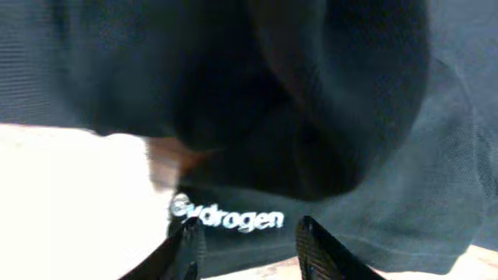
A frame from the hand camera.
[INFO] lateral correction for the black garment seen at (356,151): right
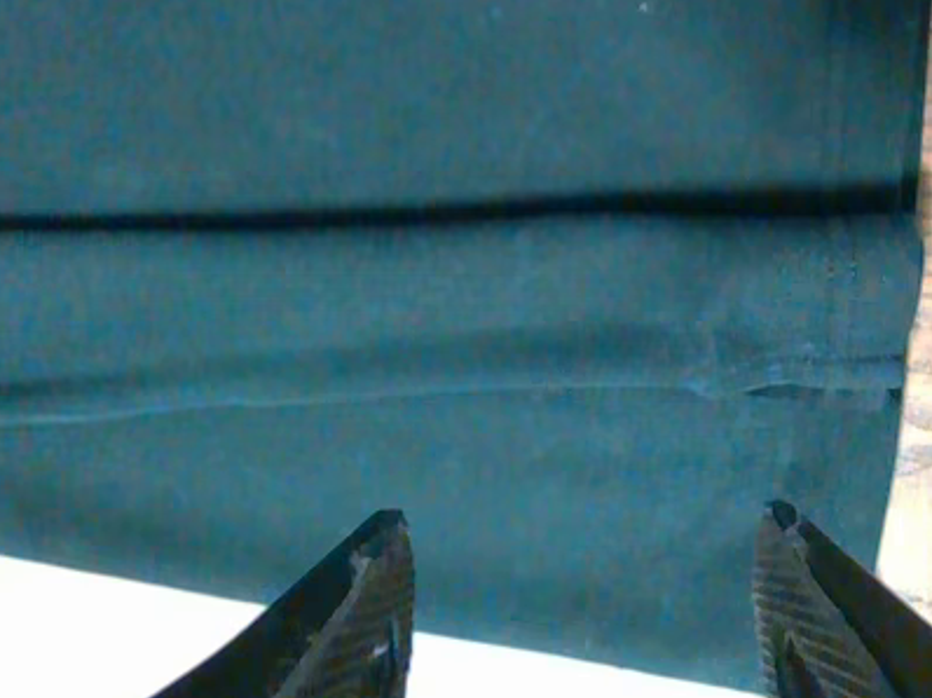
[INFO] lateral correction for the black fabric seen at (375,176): left
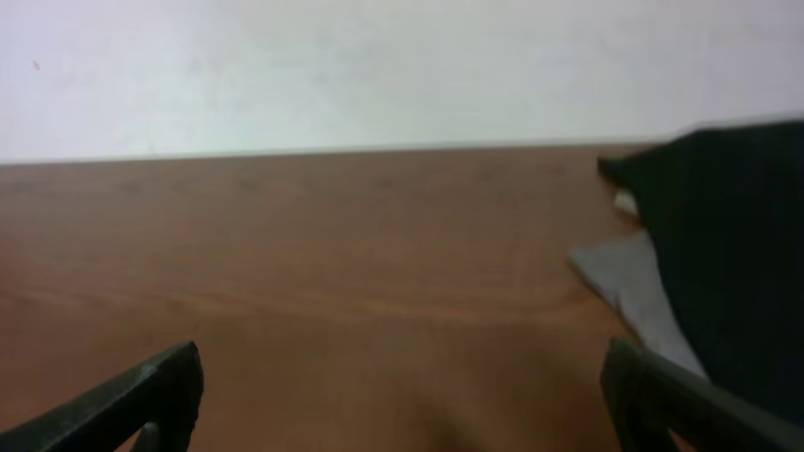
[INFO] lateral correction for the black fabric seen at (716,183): right
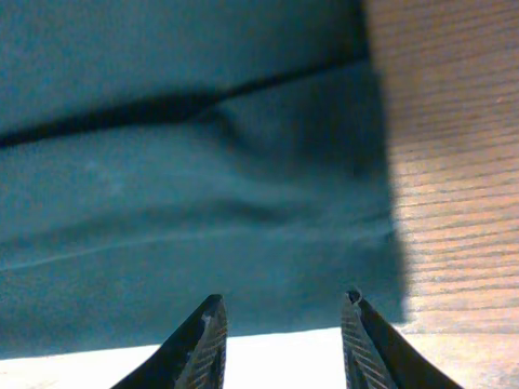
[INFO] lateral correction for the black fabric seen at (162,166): left
